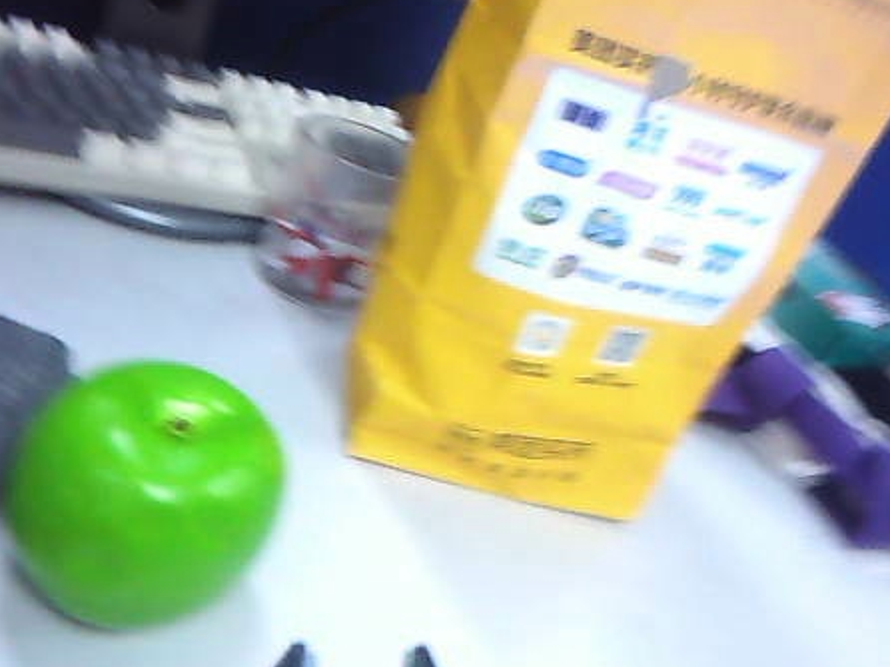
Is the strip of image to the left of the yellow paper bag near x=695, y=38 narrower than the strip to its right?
no
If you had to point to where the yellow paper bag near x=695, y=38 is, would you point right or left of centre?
right
